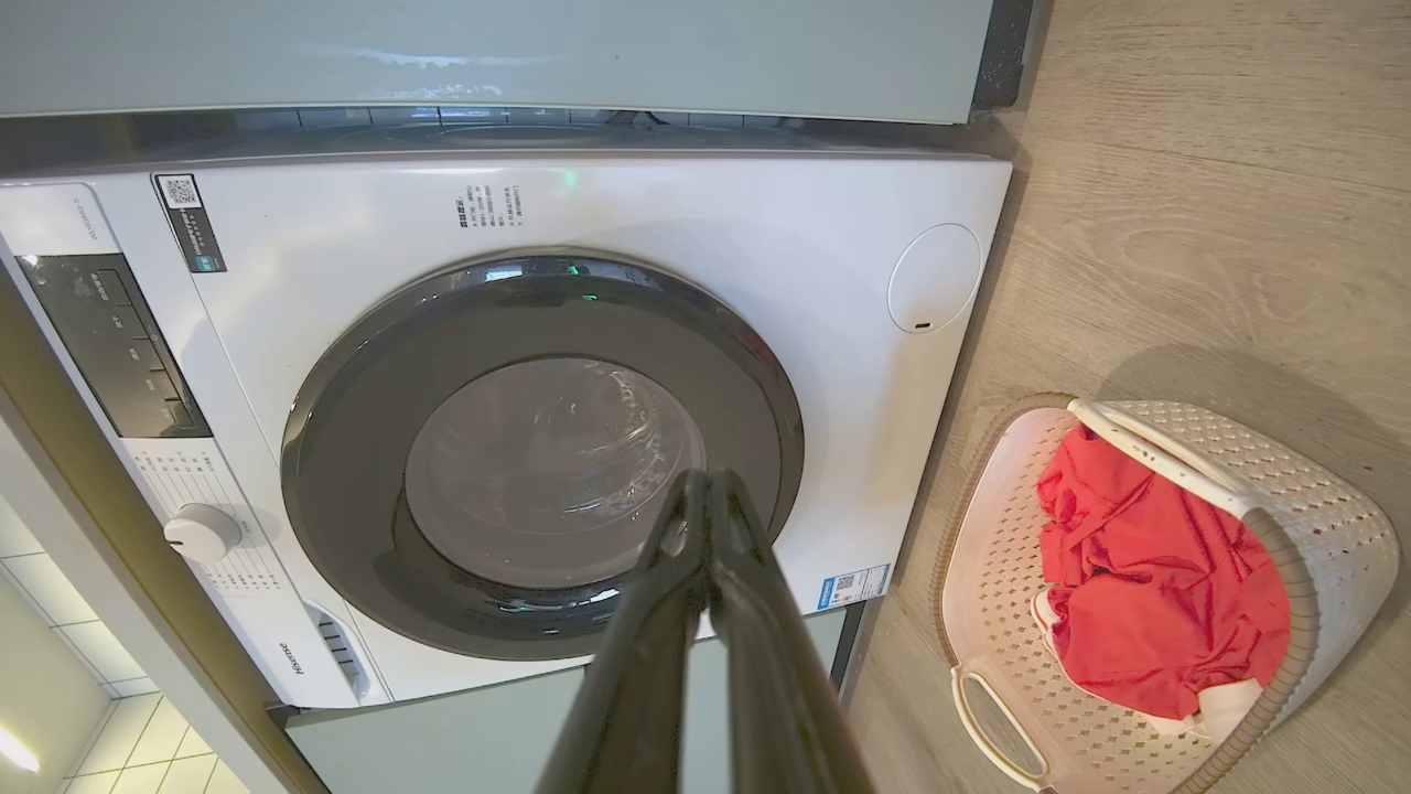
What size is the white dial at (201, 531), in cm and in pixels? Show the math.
Actual span: about 5.4 cm
Endpoints: (179, 510), (225, 555)
Apparent span = sqrt((225 - 179)^2 + (555 - 510)^2) = 64 px
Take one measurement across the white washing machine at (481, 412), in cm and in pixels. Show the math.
Actual span: about 79.8 cm
Endpoints: (104, 430), (946, 391)
Apparent span = sqrt((946 - 104)^2 + (430 - 391)^2) = 843 px
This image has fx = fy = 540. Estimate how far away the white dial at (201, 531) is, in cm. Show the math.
Distance = focal length * actual span / apparent span = 540 * 5.4 / 64 = 45.6 cm
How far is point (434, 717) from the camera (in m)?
0.673
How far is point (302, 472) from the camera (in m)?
0.441
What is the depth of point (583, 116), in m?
0.427
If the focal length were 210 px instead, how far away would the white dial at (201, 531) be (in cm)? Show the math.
Distance = focal length * actual span / apparent span = 210 * 5.4 / 64 = 17.7 cm
